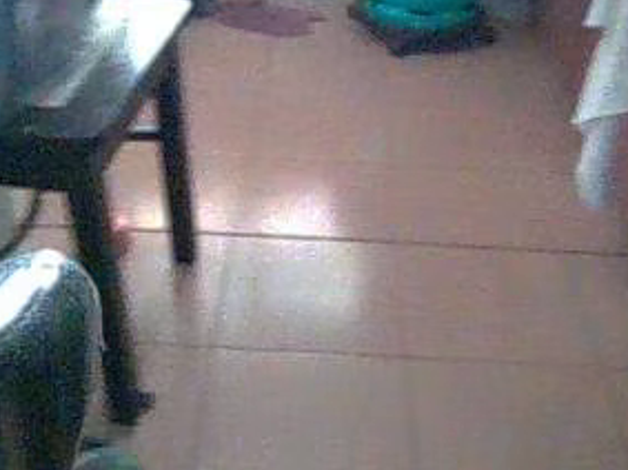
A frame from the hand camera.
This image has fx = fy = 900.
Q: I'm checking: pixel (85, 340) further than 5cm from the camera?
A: Yes
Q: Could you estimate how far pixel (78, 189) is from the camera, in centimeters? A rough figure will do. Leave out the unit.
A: 90
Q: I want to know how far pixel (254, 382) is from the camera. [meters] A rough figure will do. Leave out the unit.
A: 1.15
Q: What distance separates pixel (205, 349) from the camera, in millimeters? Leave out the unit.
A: 1194
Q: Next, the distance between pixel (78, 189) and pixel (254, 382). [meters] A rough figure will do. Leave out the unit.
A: 0.37
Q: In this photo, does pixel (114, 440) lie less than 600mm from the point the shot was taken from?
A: No
